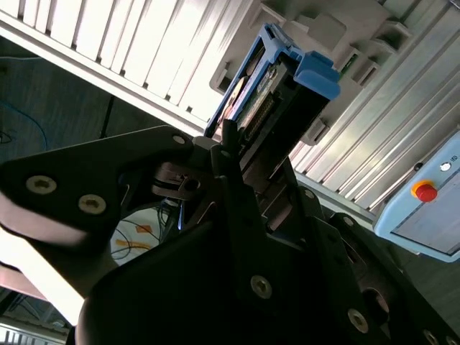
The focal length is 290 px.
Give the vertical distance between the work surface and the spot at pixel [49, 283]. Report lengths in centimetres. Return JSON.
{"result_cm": 41.4}

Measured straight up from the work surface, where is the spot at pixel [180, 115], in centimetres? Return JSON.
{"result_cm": 0.0}

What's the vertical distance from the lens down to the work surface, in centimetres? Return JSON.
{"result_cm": 45.5}

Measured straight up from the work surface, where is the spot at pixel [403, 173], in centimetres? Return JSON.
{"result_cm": 0.0}

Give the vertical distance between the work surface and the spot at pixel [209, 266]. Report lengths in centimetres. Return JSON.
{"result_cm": 40.6}

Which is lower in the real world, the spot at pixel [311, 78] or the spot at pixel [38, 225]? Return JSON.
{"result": "spot at pixel [311, 78]"}

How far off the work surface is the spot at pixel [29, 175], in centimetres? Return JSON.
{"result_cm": 39.9}

